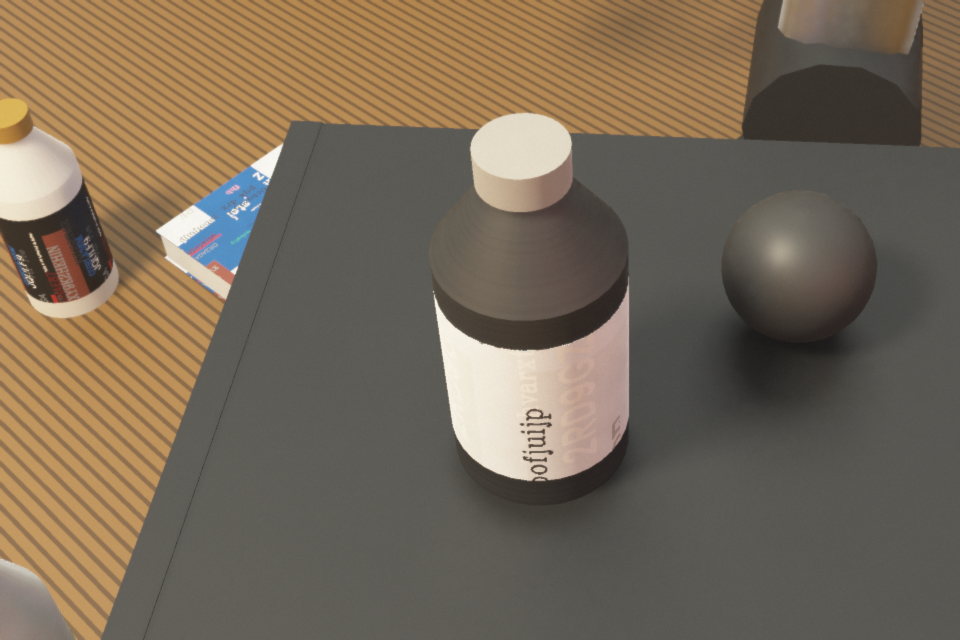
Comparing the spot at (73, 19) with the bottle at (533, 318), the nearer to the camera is the bottle at (533, 318).
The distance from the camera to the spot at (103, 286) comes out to 101 centimeters.
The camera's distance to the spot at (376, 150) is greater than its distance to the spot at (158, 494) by 12 centimeters.
